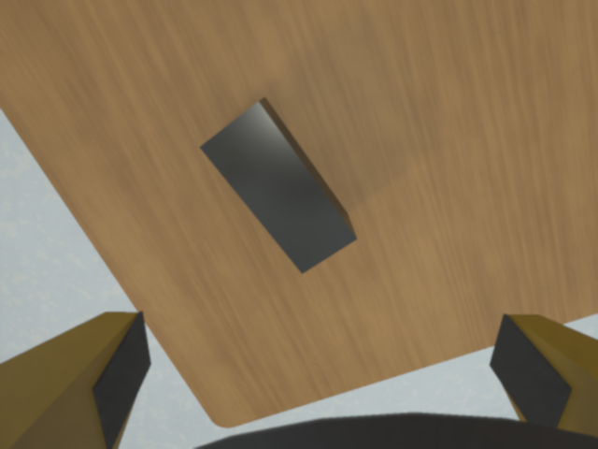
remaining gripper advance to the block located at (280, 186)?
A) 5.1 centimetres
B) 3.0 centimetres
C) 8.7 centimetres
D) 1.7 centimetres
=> C)
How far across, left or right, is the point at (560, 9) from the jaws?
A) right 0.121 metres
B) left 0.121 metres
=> A)
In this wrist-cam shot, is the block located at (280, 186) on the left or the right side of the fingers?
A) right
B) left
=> B)
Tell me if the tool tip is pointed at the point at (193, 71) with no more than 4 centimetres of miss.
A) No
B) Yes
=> A)
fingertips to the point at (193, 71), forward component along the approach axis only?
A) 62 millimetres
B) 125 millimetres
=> B)
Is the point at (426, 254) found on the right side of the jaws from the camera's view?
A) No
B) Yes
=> B)
